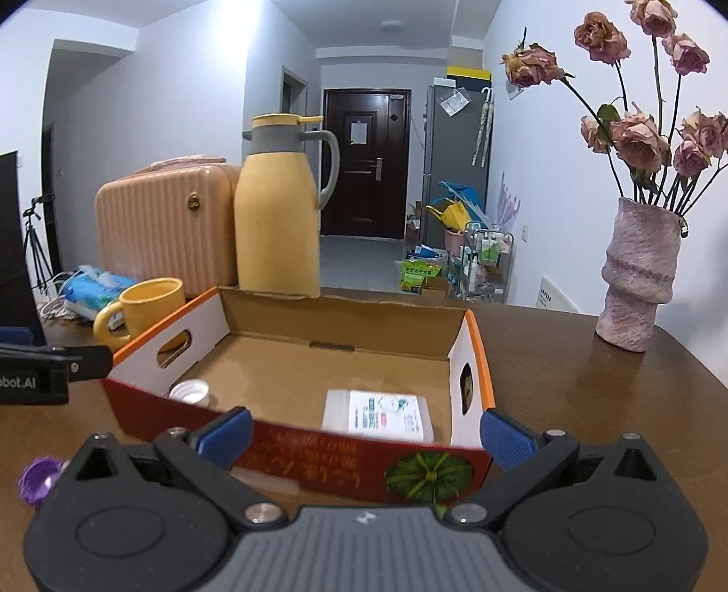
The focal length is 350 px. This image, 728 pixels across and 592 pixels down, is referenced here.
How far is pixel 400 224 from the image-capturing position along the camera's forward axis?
466.8 centimetres

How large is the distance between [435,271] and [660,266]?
2333 mm

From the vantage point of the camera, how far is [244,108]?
2427 millimetres

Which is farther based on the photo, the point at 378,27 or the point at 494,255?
the point at 378,27

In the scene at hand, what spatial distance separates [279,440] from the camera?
8.30 inches

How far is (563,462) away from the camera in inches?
2.68

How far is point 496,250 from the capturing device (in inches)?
74.16

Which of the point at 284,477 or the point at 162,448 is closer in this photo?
the point at 162,448

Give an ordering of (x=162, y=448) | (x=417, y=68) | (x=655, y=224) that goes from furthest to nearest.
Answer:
(x=417, y=68), (x=655, y=224), (x=162, y=448)

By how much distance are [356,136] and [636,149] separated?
15.175 ft

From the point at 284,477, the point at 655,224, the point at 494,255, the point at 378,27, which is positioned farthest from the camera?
the point at 378,27

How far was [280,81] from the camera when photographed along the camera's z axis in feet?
9.892

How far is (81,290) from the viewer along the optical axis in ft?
1.463

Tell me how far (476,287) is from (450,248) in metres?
0.739

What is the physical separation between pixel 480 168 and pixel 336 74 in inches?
108.32

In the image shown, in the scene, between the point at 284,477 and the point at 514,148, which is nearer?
the point at 284,477

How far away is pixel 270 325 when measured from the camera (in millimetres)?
449

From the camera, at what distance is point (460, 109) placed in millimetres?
2615

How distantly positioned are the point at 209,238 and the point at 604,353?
2.143 ft

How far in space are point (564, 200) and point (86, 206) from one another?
4.263 meters

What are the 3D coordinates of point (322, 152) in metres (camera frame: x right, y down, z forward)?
(-0.580, -2.002, 4.584)

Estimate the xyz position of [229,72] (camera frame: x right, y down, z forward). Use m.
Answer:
(-1.099, -1.869, 2.311)

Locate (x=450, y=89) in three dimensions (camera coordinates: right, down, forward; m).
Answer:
(0.727, -1.792, 2.571)
